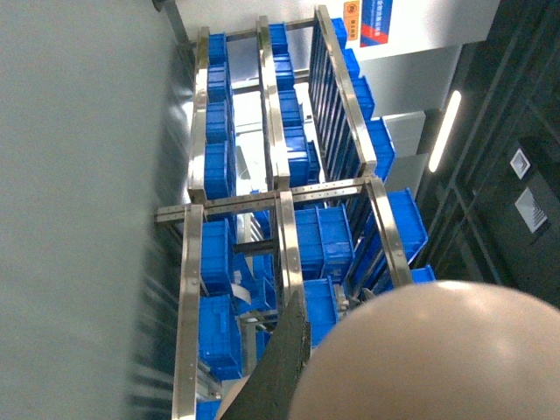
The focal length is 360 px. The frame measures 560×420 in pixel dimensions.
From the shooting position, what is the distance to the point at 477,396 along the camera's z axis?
0.060m

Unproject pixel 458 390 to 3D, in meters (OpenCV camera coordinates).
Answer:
(0.030, 0.031, 0.061)

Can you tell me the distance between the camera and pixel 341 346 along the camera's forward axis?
7.8cm

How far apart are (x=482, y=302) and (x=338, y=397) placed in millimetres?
36

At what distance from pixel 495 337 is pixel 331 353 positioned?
33mm

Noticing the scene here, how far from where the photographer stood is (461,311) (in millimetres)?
71

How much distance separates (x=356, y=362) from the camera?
0.072 metres

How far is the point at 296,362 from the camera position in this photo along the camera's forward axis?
0.284ft

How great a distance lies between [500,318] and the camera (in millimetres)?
68

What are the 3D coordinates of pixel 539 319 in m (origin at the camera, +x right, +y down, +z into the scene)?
(0.049, 0.020, 0.068)

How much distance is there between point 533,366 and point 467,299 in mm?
16

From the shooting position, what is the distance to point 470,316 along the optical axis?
2.75 inches

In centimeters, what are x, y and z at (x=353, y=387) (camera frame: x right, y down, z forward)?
(1.3, 3.3, 6.8)

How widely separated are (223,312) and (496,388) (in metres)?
1.921

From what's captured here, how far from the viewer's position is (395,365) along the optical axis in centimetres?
6.8

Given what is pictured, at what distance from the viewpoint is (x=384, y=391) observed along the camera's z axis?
0.065 metres
